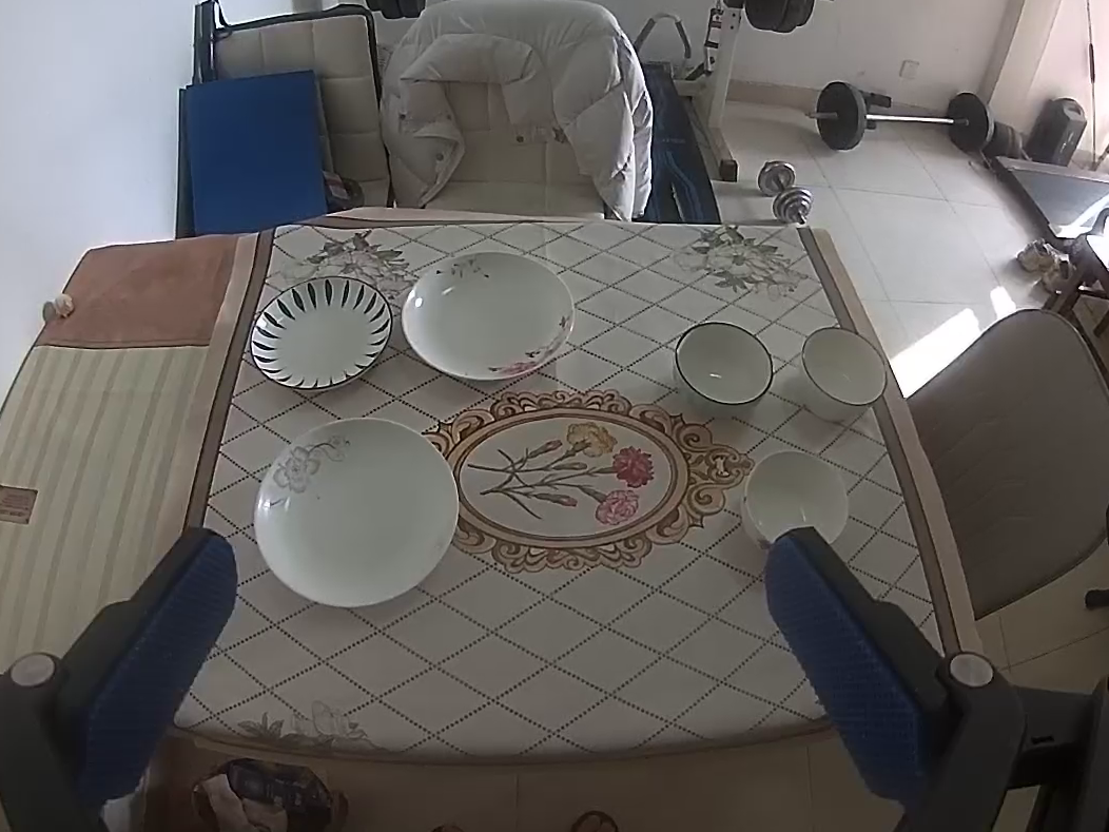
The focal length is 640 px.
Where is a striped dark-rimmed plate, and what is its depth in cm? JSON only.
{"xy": [323, 331], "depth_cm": 74.3}
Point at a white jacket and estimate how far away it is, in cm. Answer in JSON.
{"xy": [516, 102], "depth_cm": 127.6}
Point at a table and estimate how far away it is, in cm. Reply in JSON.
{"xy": [494, 672], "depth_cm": 49.0}
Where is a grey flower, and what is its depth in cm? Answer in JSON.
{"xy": [354, 510], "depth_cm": 59.4}
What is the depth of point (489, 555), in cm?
56.2
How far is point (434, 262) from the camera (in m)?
0.820
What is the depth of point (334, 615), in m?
0.524
